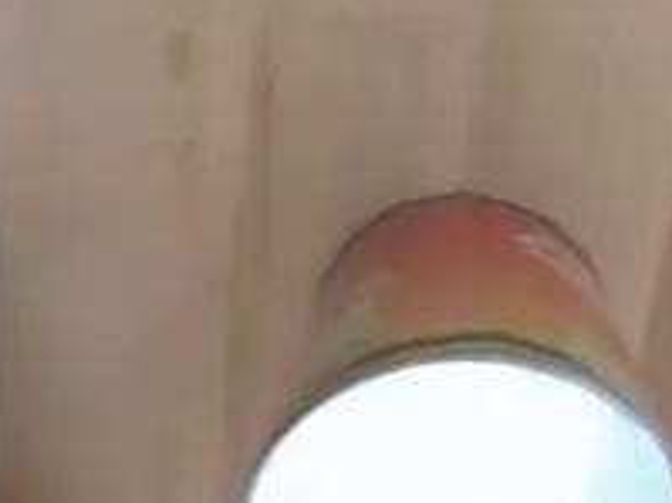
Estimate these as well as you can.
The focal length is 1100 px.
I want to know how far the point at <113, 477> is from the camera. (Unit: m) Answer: approximately 0.255 metres
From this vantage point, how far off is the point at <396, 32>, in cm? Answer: approximately 22.4 centimetres
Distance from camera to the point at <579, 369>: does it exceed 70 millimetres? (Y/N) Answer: Y
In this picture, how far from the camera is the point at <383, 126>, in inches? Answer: approximately 9.0 inches
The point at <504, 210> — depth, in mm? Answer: approximately 223 millimetres
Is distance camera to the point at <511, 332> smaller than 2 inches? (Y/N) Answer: N
